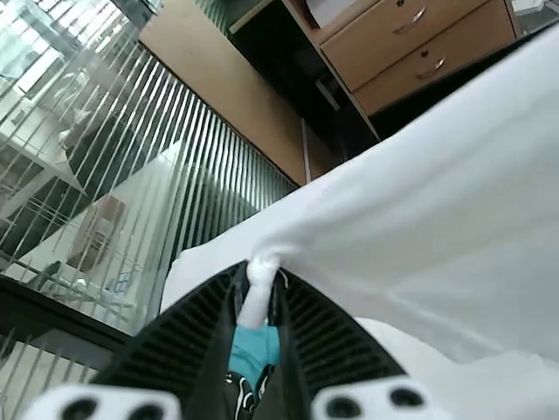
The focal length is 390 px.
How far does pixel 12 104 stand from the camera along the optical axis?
0.825m

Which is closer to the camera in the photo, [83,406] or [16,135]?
[83,406]

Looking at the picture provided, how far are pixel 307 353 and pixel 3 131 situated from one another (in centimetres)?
89.3

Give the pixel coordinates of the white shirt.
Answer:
(437, 201)

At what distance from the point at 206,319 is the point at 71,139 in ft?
3.048

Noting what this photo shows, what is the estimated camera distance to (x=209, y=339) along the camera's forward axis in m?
0.093

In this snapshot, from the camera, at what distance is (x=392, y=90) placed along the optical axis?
56.11 inches

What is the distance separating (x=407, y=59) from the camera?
1.336 metres

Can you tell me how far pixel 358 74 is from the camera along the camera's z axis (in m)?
1.397

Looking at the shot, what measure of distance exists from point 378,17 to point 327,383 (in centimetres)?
136.1

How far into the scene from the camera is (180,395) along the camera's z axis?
7.7 centimetres

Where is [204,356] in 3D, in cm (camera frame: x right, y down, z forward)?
(-1.6, 3.2, 8.7)

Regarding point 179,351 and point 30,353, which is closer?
point 179,351

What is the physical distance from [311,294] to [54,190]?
0.815 m

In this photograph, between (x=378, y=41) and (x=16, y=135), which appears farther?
(x=378, y=41)

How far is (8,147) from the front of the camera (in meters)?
0.761

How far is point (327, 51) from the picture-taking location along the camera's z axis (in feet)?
4.395

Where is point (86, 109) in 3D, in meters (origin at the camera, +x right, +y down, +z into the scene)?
(-0.475, -0.245, 0.974)
